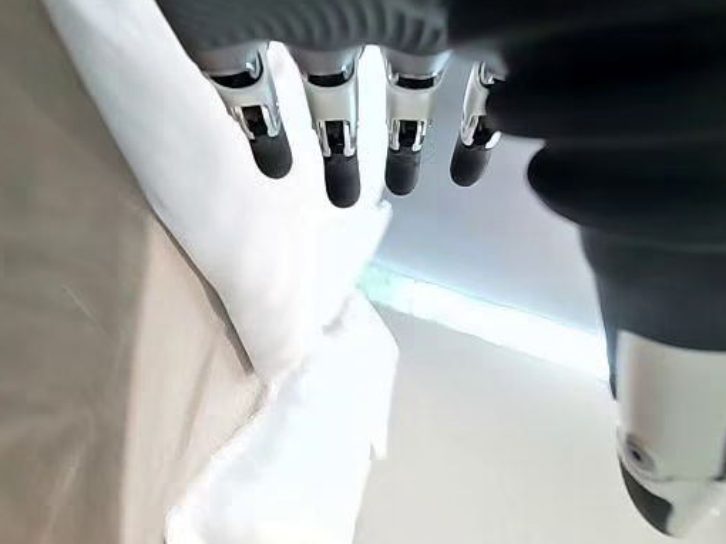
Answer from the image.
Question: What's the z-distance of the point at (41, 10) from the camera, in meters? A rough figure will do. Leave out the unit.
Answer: 0.30

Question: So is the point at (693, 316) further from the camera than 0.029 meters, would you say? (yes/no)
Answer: yes

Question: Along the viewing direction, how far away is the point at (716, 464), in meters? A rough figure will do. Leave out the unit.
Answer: 0.08

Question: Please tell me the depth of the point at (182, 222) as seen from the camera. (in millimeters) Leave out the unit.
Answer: 352

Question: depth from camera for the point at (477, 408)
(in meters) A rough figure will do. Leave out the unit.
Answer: 1.00

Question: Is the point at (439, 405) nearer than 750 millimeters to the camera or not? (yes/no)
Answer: no

